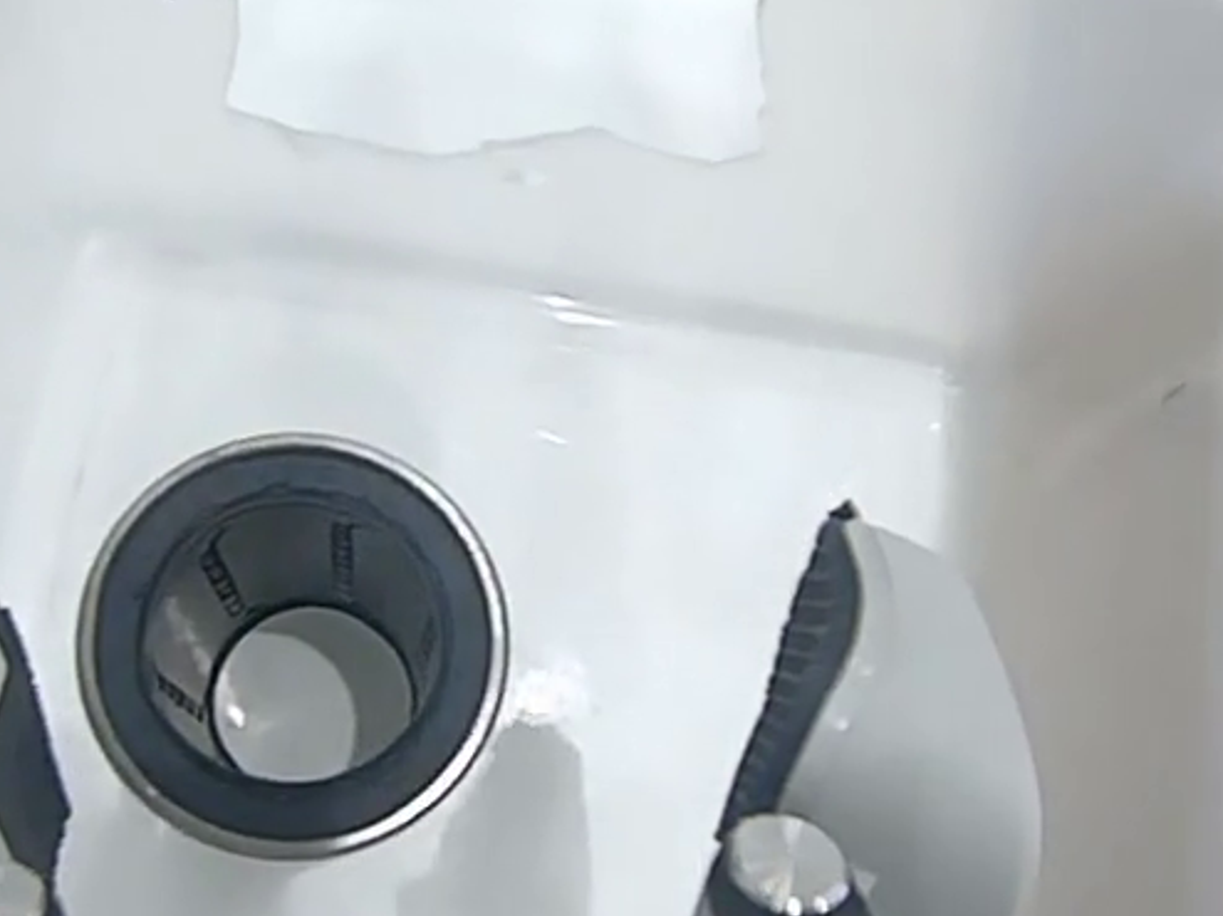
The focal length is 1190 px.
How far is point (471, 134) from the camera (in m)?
0.18
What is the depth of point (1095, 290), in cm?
18.9
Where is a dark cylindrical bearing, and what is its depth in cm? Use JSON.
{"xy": [261, 699], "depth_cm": 20.9}
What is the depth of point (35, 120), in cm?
19.8
